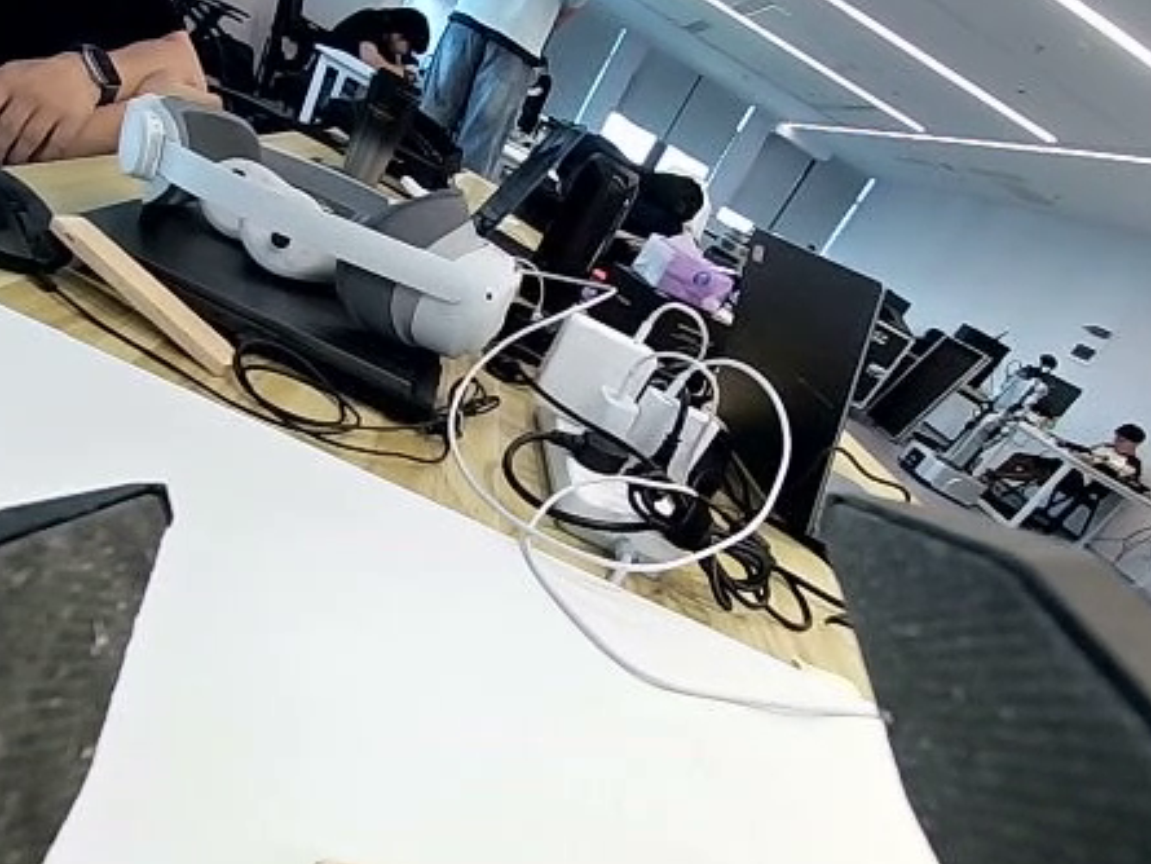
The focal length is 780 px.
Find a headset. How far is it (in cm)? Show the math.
Pixel: (412, 272)
Opposite edges: (120, 159), (514, 296)
Size in the image = sqrt((514 - 120)^2 + (296 - 159)^2) = 417 px
True size ≈ 29.9 cm
Distance = focal length * true size / size in the image = 780 * 29.9 / 417 = 55.9 cm
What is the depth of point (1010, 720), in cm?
6.2
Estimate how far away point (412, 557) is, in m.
0.413
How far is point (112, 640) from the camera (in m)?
0.081
